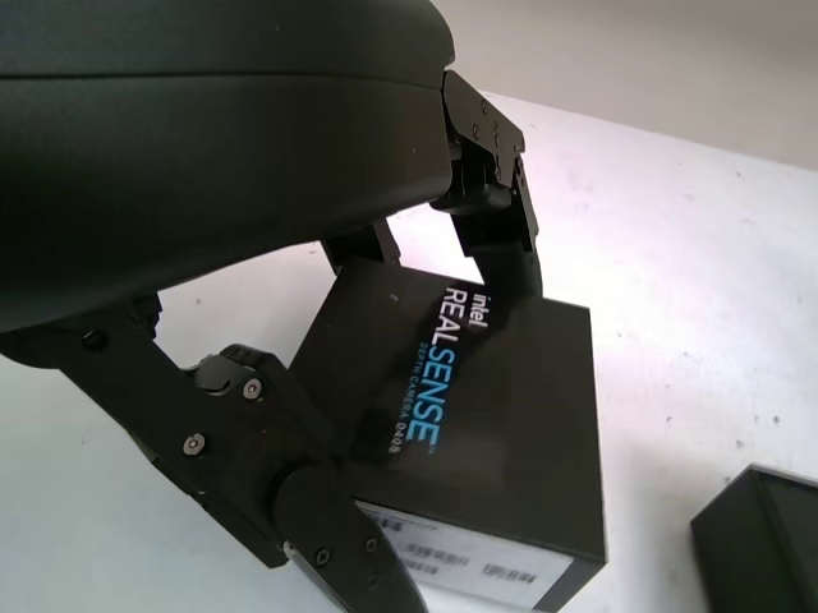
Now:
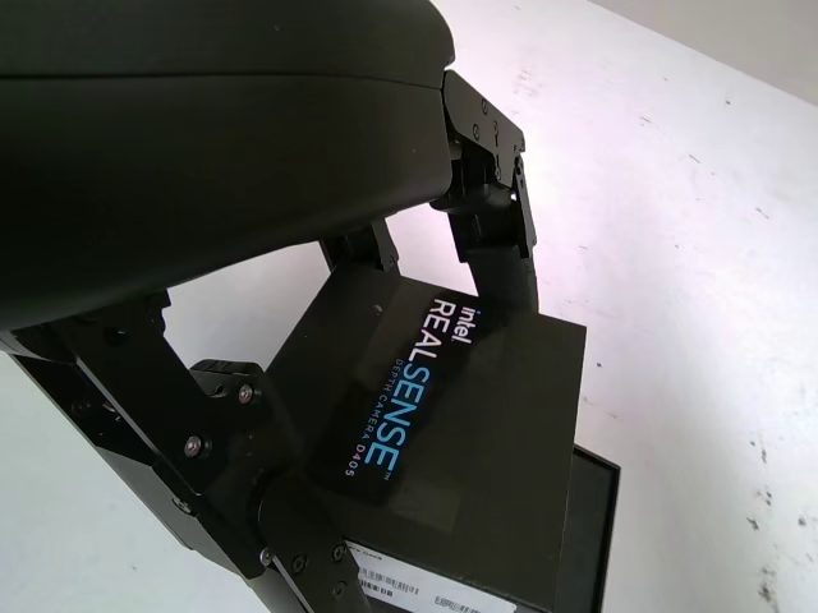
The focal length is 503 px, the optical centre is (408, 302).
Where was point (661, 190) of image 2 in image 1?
[748, 206]
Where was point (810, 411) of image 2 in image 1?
out of view
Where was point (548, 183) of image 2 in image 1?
[654, 218]
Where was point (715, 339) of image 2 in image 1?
out of view
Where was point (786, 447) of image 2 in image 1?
out of view
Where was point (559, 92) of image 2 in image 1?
[607, 140]
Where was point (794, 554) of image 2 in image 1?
out of view
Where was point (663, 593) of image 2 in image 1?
out of view
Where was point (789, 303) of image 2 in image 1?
out of view
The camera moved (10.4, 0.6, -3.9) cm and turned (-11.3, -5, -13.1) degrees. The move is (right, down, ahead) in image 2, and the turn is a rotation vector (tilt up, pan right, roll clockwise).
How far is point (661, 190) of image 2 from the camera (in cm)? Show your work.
In image 1: (748, 206)
Lens distortion: small
Without the rotation = (748, 206) rotated by (11.3, 5, 13.1) degrees = (861, 185)
Parallax in x = 861 − 661 = 200 px
Pixels from centre = 861 − 408 = 453 px
Depth = (focal length × move right − pixels from centre × move ahead) ÷ parallax = (503 × 10.4 − 453 × (-3.9)) ÷ 200 = (5231.2 − (-1766.7)) ÷ 200 = 6997.9 ÷ 200 = 35.0 cm
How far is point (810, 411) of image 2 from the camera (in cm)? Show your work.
In image 1: out of view, so can't triangulate
Depth by eye ≈ 27.6 cm
